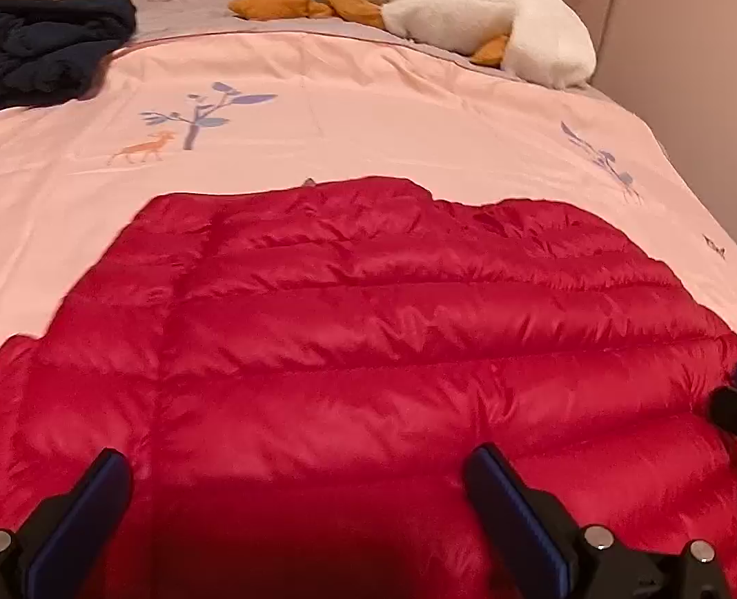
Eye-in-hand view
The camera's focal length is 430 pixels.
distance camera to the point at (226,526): 92 millimetres
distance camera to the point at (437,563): 93 millimetres
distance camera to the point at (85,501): 71 millimetres
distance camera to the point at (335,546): 93 millimetres
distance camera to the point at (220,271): 147 millimetres
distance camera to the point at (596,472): 107 millimetres
